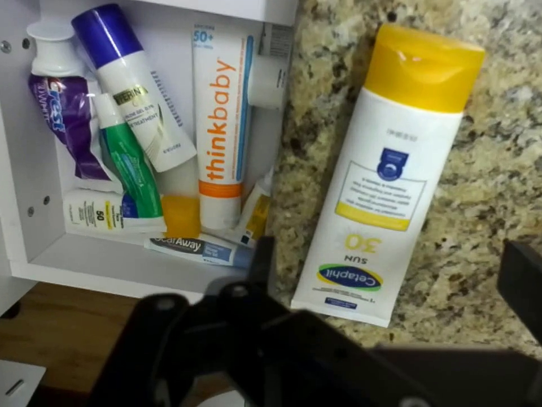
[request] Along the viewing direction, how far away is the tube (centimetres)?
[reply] 19.0 cm
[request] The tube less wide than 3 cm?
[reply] no
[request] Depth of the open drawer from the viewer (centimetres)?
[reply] 36.7 cm
